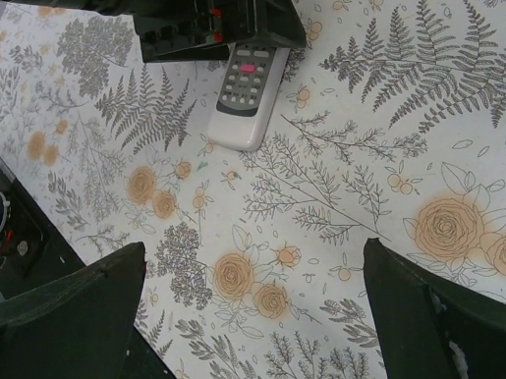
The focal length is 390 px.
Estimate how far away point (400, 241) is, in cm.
26.7
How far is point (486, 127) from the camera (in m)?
0.251
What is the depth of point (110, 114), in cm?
44.5
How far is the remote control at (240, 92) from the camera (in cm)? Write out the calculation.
True span ≈ 4.9 cm
Edges: (222, 87), (273, 103)
Apparent span = sqrt((273 - 222)^2 + (103 - 87)^2) = 53 px
Distance = focal length * true span / apparent span = 390 * 4.9 / 53 = 36.1 cm
